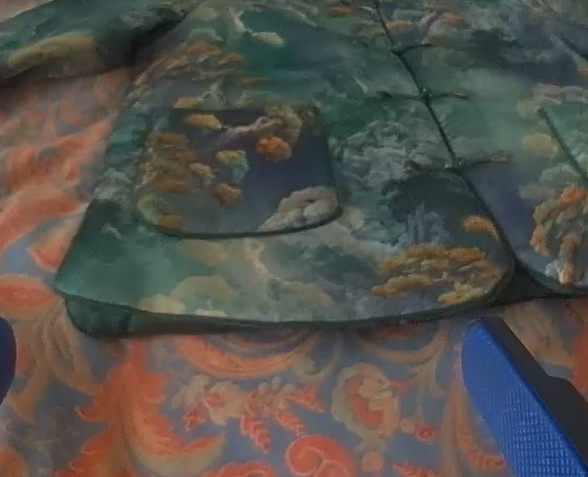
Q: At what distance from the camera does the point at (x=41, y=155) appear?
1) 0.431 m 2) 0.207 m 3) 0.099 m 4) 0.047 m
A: 1
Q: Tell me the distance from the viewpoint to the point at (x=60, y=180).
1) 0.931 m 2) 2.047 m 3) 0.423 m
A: 3
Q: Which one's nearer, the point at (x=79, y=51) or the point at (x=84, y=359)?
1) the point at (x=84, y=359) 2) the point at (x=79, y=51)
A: 1
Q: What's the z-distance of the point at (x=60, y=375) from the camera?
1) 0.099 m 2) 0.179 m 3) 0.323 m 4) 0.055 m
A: 3
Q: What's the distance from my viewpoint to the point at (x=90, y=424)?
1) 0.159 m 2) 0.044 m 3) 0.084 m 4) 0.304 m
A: 4
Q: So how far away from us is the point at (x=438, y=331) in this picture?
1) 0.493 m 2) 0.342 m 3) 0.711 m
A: 2
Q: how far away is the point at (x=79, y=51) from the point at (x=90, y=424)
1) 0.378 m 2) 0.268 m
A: 1
